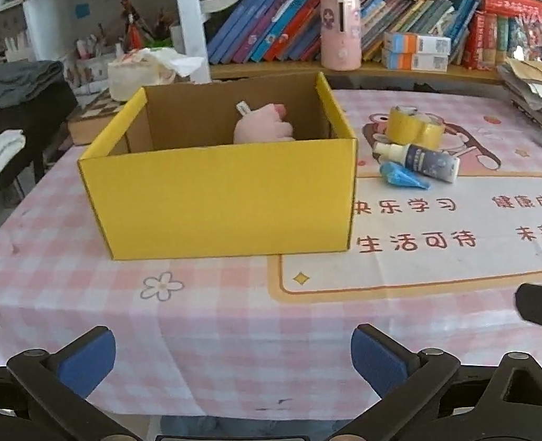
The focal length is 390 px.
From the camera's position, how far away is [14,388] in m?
0.068

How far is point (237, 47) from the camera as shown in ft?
2.688

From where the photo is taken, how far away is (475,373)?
0.084m

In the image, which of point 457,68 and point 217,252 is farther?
point 457,68

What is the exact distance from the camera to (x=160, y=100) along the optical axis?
48.9cm

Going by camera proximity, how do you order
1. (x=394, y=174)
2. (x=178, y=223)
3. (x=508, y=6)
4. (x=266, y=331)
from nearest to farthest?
(x=266, y=331) < (x=178, y=223) < (x=394, y=174) < (x=508, y=6)

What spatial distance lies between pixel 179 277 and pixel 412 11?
0.763 m

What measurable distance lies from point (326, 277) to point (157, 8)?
91.6cm

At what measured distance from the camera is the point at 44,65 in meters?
0.773

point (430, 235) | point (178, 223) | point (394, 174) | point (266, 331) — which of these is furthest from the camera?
point (394, 174)

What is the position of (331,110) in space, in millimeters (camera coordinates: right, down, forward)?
(64, -116, 398)

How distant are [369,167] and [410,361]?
440mm

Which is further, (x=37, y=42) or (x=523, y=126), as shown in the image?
(x=37, y=42)

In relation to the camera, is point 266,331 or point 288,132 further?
point 288,132

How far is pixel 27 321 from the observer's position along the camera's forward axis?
13.22 inches

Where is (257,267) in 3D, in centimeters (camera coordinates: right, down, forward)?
(-1.3, 4.4, 36.4)

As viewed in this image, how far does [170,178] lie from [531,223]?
0.409 metres

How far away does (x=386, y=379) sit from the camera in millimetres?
100

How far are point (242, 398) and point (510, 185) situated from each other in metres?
0.440

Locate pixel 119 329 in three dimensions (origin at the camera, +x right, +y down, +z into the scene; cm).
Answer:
(-13.7, 9.9, 32.9)

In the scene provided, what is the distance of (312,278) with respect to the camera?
0.350 m

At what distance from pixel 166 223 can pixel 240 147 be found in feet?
0.340

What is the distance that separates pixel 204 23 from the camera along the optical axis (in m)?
0.805
